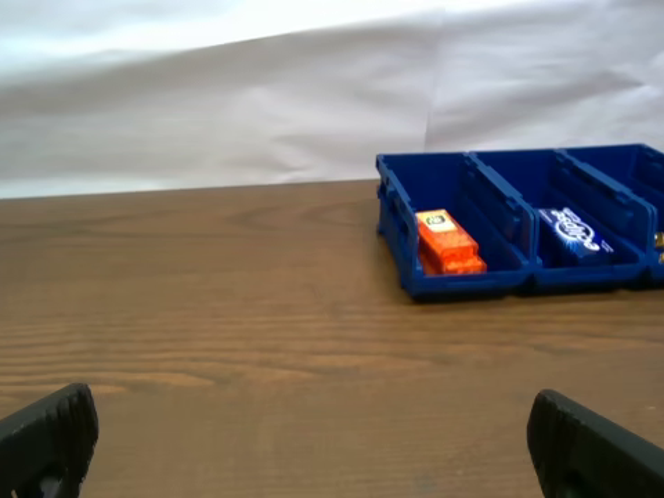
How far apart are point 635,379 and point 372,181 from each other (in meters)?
0.386

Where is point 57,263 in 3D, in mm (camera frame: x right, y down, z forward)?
(-285, 15, 446)

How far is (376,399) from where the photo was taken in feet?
1.011

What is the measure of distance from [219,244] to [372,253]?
165 mm

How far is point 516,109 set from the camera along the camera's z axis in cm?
60.8

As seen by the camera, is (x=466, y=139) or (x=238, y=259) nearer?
(x=238, y=259)

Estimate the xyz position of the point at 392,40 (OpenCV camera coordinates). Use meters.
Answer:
(0.071, -0.249, 0.540)

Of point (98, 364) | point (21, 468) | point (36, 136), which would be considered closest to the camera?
point (21, 468)

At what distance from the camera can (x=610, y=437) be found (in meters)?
0.074

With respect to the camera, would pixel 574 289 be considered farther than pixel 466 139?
No

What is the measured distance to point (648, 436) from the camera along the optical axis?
0.944ft

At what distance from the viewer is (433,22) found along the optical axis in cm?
53.6

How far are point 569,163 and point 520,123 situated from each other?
0.168m

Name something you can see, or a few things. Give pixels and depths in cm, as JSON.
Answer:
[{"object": "white paper backdrop", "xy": [148, 97], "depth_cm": 54.1}, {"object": "orange candy", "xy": [447, 241], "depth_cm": 40.5}, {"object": "tray", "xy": [520, 270], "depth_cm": 37.7}]

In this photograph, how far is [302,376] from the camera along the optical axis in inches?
12.76

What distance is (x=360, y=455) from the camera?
271mm

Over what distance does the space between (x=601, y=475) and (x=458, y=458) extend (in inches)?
8.78

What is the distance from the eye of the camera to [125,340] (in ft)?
1.150
